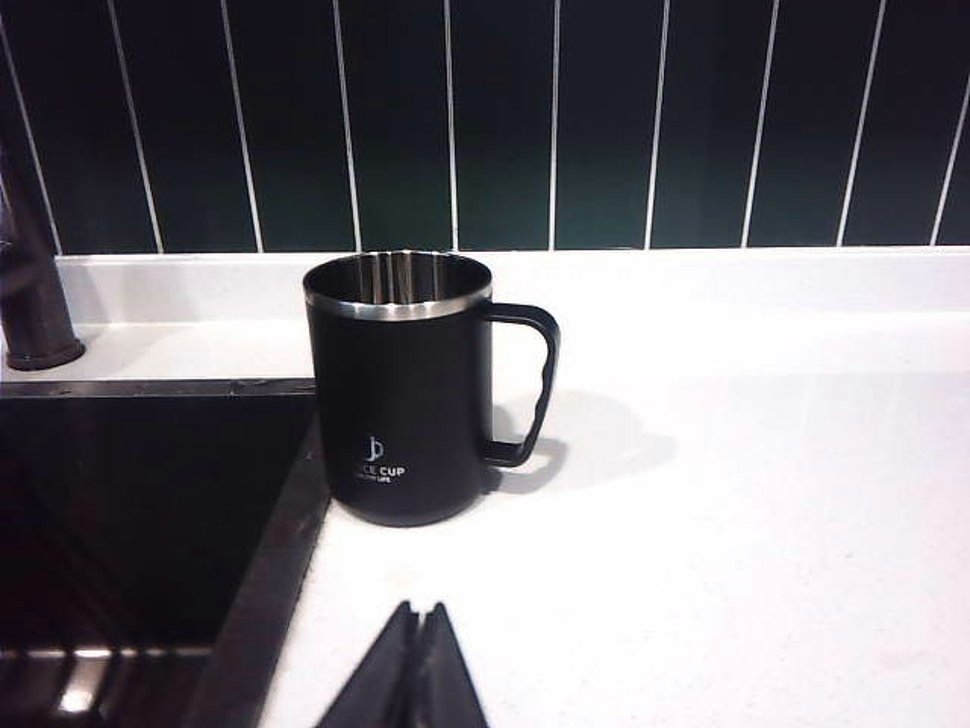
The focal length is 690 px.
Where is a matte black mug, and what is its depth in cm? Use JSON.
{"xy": [405, 390], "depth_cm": 29.1}
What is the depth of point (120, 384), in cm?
45.1
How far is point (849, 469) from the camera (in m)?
0.363
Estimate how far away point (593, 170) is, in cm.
53.0
